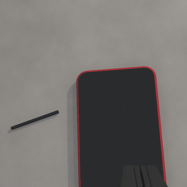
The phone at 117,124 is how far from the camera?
around 21.0cm

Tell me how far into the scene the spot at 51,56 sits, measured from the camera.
around 24.3cm

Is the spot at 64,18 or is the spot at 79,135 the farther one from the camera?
the spot at 64,18

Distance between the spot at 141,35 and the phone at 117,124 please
around 9.0cm

